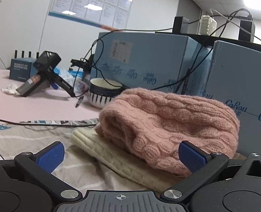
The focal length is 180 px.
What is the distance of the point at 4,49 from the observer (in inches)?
56.08

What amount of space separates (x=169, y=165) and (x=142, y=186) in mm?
55

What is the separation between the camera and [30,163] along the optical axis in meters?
0.080

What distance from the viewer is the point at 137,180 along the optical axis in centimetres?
23.6

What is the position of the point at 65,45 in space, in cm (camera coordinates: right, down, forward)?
(-76.5, -71.0, 189.2)

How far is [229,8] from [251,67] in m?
3.820

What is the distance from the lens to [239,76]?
12.85 inches

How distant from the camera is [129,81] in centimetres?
57.8

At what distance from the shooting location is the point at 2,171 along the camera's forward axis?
66 millimetres

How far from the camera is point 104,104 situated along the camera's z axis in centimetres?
54.8

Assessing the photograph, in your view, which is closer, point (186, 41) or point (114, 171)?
point (114, 171)

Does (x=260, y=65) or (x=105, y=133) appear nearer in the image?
(x=105, y=133)

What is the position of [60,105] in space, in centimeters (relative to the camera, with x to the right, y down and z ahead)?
(-20.9, 0.0, 50.0)

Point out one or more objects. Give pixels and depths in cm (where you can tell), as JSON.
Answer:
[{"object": "printed grey sheet", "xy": [3, 145], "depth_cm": 21.1}, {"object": "small box", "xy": [22, 69], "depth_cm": 62.9}, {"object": "folded pink cable-knit sweater", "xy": [168, 124]}, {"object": "folded cream knit garment", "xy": [119, 159], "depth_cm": 24.6}, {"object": "striped bowl", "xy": [105, 91], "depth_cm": 53.7}]

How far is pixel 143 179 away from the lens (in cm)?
23.2

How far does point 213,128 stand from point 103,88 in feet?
1.217

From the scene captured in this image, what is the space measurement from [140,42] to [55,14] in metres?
1.653
